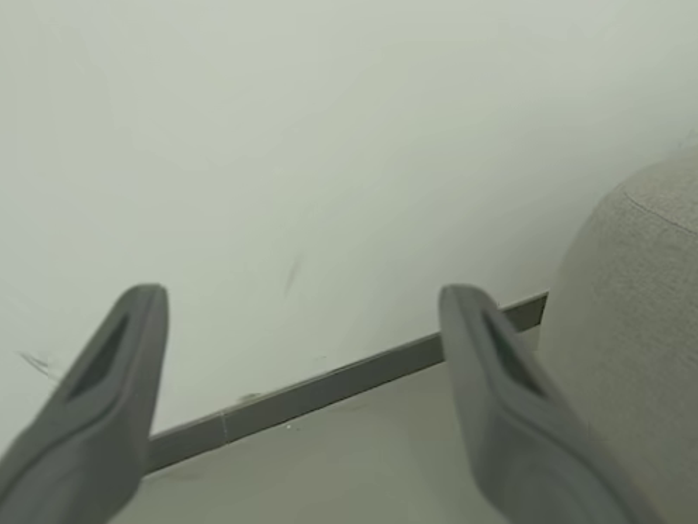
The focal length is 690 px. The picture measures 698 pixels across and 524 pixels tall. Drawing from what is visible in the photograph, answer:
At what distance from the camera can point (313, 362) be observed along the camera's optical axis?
2.687 feet

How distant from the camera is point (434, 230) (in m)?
0.813

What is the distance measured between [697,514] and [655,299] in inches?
6.13

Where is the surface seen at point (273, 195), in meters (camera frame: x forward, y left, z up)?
(0.691, 0.075, 0.067)

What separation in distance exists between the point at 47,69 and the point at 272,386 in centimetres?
43.0

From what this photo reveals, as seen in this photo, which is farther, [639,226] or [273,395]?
[273,395]

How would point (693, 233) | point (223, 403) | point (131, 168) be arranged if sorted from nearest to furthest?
point (693, 233) → point (131, 168) → point (223, 403)

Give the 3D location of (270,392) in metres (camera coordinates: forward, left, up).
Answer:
(0.808, 0.090, -0.151)

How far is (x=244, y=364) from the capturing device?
772mm

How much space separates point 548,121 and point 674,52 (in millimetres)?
203

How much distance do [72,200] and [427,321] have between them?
459 mm

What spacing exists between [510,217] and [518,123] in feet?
0.408

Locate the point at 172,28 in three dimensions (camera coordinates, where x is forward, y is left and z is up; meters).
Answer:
(0.571, 0.151, 0.199)

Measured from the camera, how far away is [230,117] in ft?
2.073

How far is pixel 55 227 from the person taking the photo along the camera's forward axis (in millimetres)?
605

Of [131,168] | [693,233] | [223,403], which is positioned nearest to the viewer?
[693,233]

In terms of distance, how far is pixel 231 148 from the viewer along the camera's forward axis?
0.647 metres

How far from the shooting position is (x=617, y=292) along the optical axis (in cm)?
53.2

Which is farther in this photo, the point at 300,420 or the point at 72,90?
the point at 300,420

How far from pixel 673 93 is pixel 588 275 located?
463 mm

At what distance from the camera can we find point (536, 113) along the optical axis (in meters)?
0.802

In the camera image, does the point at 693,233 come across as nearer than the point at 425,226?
Yes

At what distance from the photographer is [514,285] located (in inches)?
36.25
